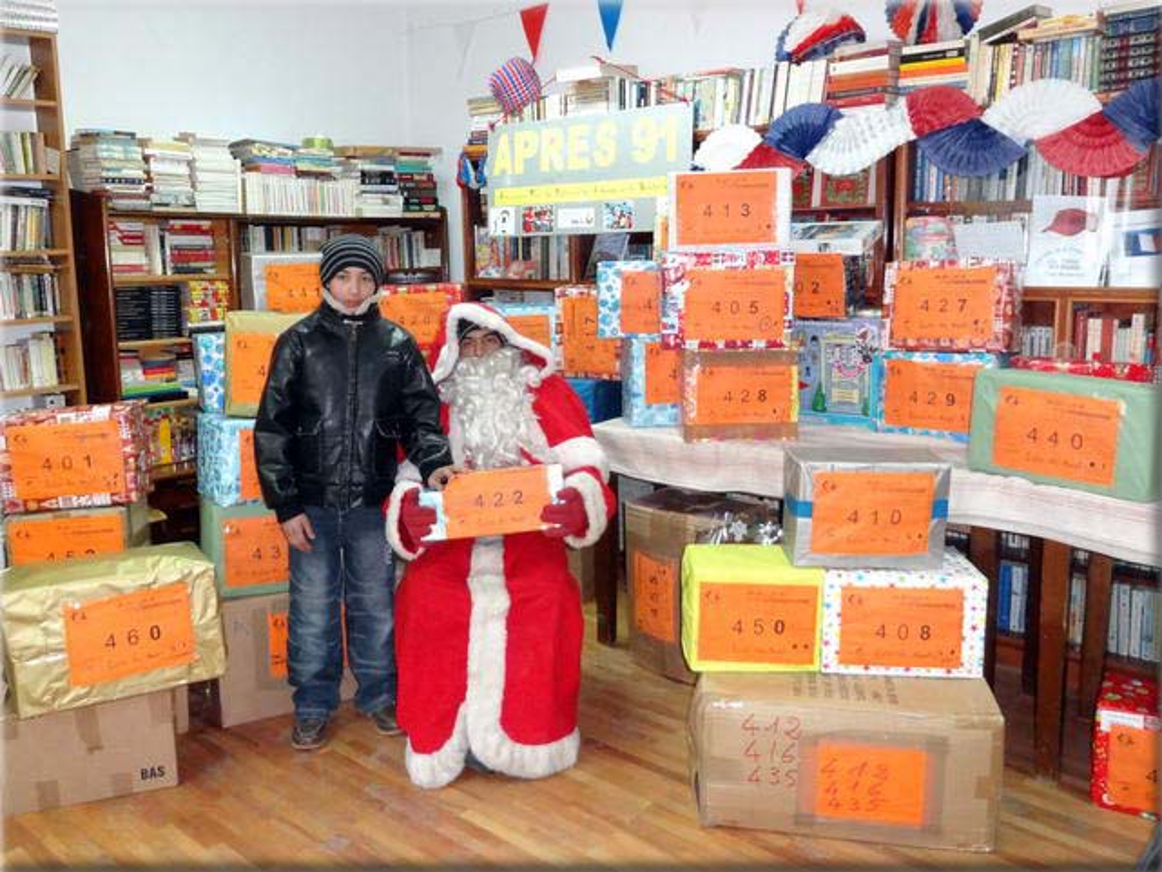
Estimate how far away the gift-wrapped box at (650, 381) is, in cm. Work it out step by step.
Opposite edges: (651, 337), (650, 427)
Real span: about 26.4 cm
Span in the image = sqrt((651 - 650)^2 + (427 - 337)^2) = 90 px
Focal length: about 1010 px
Distance = focal length * real span / span in the image = 1010 * 26.4 / 90 = 296.3 cm
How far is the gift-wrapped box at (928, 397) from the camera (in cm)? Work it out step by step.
Opposite edges: (870, 365), (1000, 365)
Real span: about 34.4 cm
Span in the image = 1000 - 870 = 130 px
Distance = focal length * real span / span in the image = 1010 * 34.4 / 130 = 267.3 cm
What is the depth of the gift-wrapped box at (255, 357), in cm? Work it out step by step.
Opposite edges: (251, 311), (251, 417)
Real span: about 28.3 cm
Span in the image = 417 - 311 = 106 px
Distance = focal length * real span / span in the image = 1010 * 28.3 / 106 = 269.7 cm
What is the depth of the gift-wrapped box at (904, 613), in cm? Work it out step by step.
Opposite edges: (821, 613), (987, 612)
Real span: about 35.9 cm
Span in the image = sqrt((987 - 821)^2 + (613 - 612)^2) = 166 px
Distance = focal length * real span / span in the image = 1010 * 35.9 / 166 = 218.4 cm
